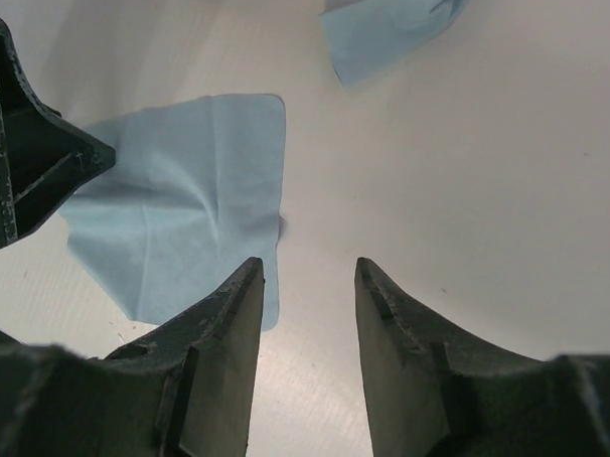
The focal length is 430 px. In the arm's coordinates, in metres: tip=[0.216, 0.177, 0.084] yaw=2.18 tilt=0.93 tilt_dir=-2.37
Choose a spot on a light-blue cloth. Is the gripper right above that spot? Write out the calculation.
Light-blue cloth: pixel (175, 215)
Going straight down, the gripper lands at: (341, 251)
Offset right in the image: about -0.095 m
Offset up in the image: about 0.020 m
Image right, in the arm's axes = (cos(yaw), sin(yaw)) = (cos(2.18), sin(2.18)) = (-0.572, 0.820)
Image up, in the arm's axes = (-sin(yaw), cos(yaw)) = (-0.820, -0.572)
Move = offset right * image right + offset up * image up = -0.095 * (-0.572, 0.820) + 0.020 * (-0.820, -0.572) = (0.038, -0.089) m
New position = tip + move = (0.216, 0.177) + (0.038, -0.089) = (0.254, 0.088) m
Length of the move = sqrt(0.038^2 + (-0.089)^2) = 0.097 m
Lined up (within 0.02 m)? 0.097 >= 0.02, so no
